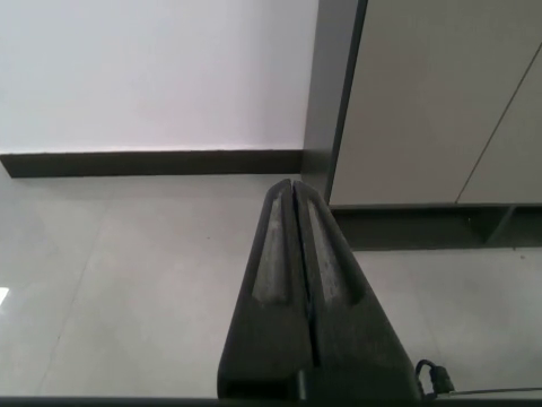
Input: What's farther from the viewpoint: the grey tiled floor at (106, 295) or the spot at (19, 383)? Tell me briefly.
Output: I'd go with the grey tiled floor at (106, 295).
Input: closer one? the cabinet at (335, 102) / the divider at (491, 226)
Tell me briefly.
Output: The closer one is the cabinet.
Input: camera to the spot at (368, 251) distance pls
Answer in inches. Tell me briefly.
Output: Looks like 28.9 inches.
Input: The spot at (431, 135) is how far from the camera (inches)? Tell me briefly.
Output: About 21.2 inches.
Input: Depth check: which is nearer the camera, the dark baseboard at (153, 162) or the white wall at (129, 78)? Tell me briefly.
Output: The white wall, I think.
